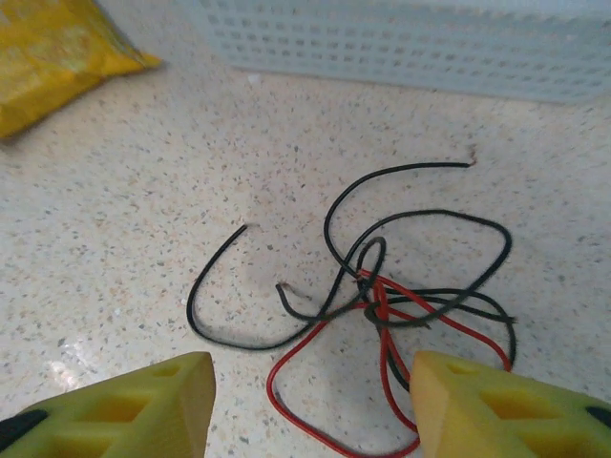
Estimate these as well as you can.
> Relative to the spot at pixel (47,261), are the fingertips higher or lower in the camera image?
Lower.
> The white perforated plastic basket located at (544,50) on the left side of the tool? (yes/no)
No.
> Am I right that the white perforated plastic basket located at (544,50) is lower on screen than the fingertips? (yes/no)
No.
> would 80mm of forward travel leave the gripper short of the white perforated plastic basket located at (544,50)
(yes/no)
Yes.
